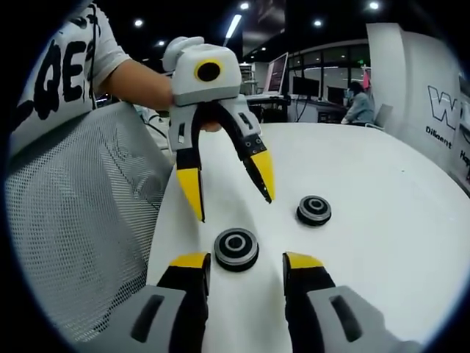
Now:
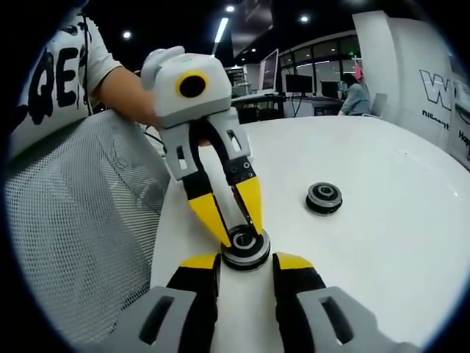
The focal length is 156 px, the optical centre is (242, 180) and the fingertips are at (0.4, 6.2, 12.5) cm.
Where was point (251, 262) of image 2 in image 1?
[240, 262]
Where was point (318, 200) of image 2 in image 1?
[307, 213]
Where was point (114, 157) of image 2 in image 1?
[115, 148]
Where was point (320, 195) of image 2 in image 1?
[310, 209]
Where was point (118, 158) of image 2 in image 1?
[119, 149]
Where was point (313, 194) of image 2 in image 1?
[304, 207]
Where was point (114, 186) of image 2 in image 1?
[113, 177]
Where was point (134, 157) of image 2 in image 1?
[135, 148]
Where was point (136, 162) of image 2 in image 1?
[137, 153]
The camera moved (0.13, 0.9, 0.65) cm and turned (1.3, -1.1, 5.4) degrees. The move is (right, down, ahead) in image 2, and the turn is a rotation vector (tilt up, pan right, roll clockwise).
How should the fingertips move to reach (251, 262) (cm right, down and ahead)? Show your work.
Same point in image 1: (240, 262)
Lens distortion: small
With the camera's turn undone = (240, 262) rotated by (-1.3, 1.1, -5.4) degrees = (251, 266)
Shift in y = 266 - 262 = 4 px, too small to triangulate
Depth ≈ 11.1 cm
Right of the camera ≈ 0.7 cm
Down from the camera ≈ 6.5 cm
From the fingertips = (right, down, depth) - fingertips = (0.7, 6.5, 11.1) - (0.4, 6.2, 12.5) = (0.3, 0.3, -1.4) cm
Between the fingers? yes
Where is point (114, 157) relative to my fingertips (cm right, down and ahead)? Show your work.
Same point in image 1: (115, 148)
Lens distortion: too large to triangulate
Depth ≈ 17.6 cm
Right of the camera ≈ -19.6 cm
Down from the camera ≈ -3.6 cm
From the fingertips = (right, down, depth) - fingertips = (-19.6, -3.6, 17.6) - (0.4, 6.2, 12.5) = (-20.0, -9.8, 5.1) cm
Between the fingers? no
